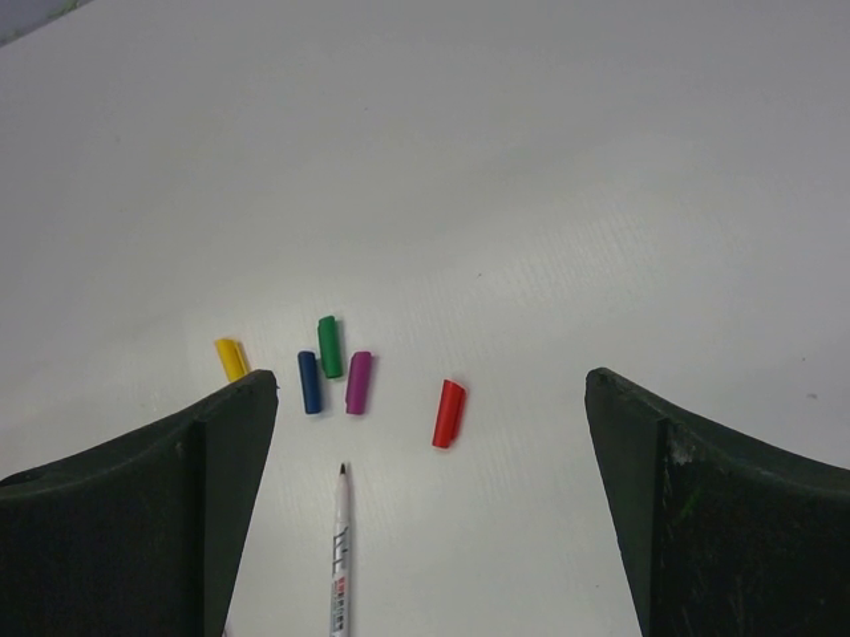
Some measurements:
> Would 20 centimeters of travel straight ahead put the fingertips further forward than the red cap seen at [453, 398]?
Yes
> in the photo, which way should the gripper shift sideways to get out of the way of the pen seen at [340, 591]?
Right
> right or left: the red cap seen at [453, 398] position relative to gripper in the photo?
Right
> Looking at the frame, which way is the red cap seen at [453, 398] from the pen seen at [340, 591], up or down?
Up
